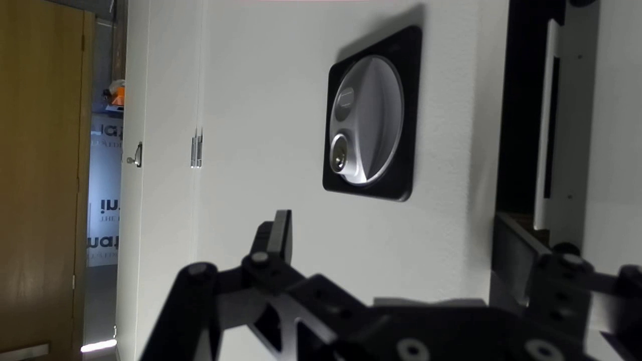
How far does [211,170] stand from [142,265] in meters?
0.77

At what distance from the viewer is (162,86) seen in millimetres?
1020

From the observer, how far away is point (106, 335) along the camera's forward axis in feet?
8.36

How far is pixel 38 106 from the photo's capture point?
90.60 inches

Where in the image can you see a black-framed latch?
(373,115)

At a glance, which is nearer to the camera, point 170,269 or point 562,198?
point 562,198

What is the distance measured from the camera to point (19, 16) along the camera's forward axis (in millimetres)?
2245

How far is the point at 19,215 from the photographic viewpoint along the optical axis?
7.333ft

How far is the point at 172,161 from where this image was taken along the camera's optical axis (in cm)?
89.7

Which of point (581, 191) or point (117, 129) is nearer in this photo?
point (581, 191)

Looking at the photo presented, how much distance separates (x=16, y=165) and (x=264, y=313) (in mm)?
2862

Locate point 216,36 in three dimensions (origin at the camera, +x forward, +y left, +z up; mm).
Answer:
(636, 184, 265)

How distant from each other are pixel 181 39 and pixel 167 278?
614mm

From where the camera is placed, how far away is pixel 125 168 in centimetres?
166.6

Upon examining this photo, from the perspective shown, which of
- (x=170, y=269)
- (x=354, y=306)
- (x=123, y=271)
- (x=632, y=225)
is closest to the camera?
(x=354, y=306)

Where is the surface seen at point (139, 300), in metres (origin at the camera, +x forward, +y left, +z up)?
(1.236, 0.635, -0.434)

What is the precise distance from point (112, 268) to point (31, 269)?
0.49m

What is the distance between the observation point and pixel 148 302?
1114 millimetres
